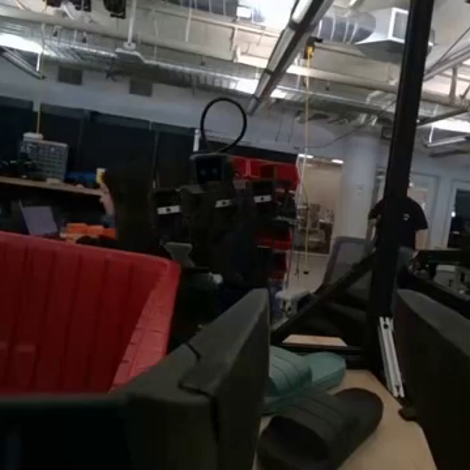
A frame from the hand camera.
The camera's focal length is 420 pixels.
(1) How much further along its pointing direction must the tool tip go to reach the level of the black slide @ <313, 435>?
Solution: 28.4 centimeters
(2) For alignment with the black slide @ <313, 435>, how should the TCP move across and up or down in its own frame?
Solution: right: 1.0 centimeters and down: 32.3 centimeters
